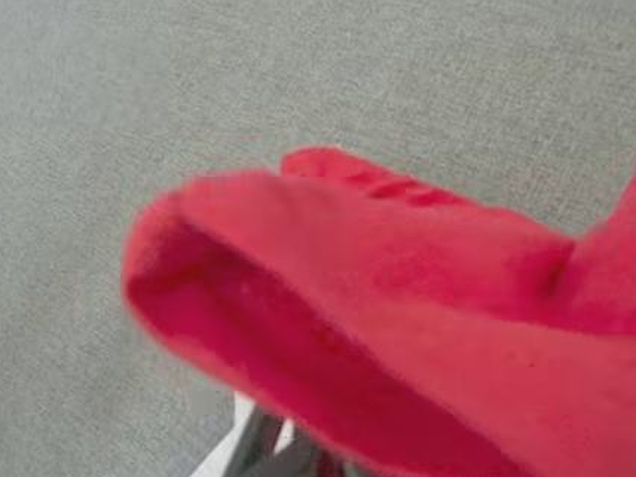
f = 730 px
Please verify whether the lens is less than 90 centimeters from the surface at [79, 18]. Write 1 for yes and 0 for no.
1

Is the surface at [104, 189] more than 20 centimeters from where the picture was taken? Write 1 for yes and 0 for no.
1

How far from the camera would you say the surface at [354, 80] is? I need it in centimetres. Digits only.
26.1

